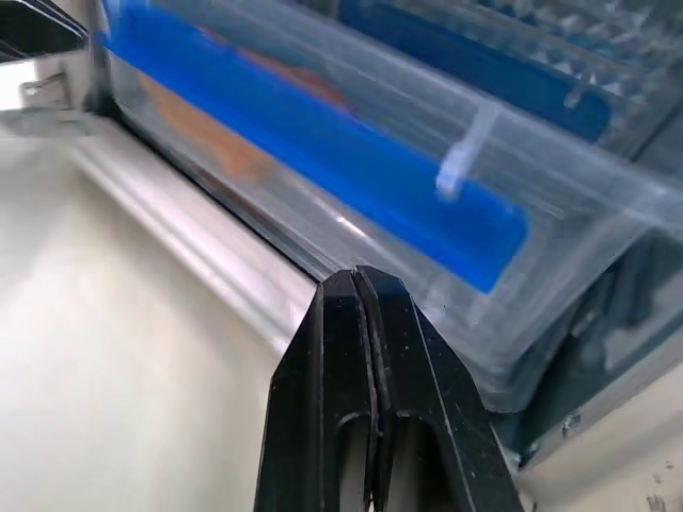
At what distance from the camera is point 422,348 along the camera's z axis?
0.07 metres

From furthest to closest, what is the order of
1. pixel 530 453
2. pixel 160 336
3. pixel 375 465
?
pixel 160 336 → pixel 530 453 → pixel 375 465

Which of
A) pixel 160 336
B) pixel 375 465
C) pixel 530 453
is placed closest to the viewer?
pixel 375 465

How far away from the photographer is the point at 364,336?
2.67 inches

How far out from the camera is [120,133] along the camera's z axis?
205mm

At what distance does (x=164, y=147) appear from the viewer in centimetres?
20.1

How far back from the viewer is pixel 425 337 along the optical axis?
6.9 centimetres

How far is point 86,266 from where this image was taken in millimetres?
185

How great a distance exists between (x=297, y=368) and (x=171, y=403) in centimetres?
10.6

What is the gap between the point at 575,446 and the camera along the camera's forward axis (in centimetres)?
11.1

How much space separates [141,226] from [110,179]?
0.03 metres

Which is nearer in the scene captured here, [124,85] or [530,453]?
[530,453]

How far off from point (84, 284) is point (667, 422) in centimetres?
20.2

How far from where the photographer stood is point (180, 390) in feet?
0.50

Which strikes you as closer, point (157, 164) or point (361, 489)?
point (361, 489)

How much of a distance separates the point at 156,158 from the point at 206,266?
7.1cm

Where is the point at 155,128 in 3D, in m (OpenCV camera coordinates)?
(-0.086, -0.060, 0.200)

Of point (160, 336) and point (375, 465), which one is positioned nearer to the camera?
point (375, 465)

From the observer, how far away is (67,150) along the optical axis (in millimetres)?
194

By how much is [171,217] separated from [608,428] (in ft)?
0.54

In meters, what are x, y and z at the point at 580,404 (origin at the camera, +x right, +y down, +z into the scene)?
(0.067, 0.042, 0.114)

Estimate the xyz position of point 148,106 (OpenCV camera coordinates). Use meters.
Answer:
(-0.087, -0.069, 0.197)
